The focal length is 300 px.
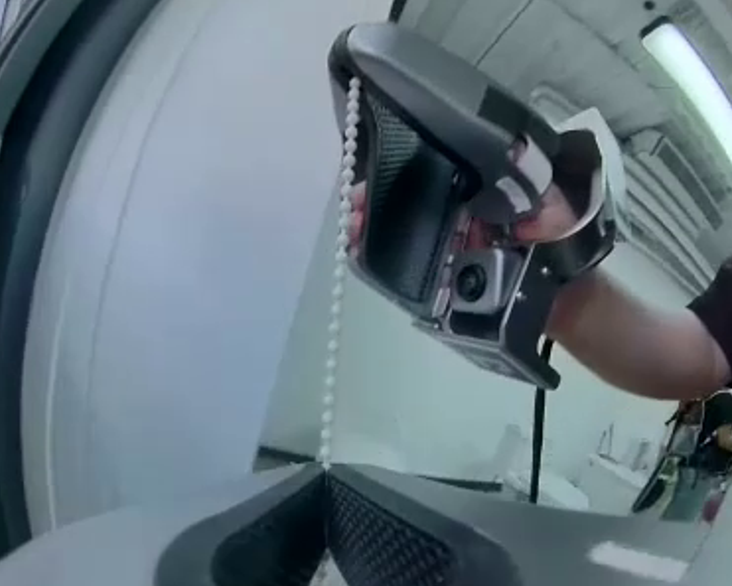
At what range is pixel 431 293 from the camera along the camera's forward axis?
0.562 feet

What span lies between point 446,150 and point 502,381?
215.5cm

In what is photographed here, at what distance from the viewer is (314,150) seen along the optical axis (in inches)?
8.89

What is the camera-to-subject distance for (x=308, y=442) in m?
1.684

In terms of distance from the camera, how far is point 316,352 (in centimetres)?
169.9

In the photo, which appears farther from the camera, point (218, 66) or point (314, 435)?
point (314, 435)

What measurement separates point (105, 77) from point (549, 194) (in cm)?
35.5

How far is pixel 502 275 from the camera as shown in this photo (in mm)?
138

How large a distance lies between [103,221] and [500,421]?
7.585 ft

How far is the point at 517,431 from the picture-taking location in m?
1.970

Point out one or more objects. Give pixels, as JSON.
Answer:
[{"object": "white bead chain", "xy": [338, 279]}]

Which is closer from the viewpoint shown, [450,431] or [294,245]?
[294,245]

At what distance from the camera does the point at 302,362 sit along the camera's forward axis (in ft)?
5.502

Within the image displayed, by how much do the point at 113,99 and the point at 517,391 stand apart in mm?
2391

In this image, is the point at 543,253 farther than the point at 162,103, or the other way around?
the point at 162,103

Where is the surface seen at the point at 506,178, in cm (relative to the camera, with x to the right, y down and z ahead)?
(6.6, -5.4, 13.4)

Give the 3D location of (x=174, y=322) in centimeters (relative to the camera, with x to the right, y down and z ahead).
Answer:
(-14.6, 2.1, 19.9)

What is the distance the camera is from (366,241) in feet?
0.517
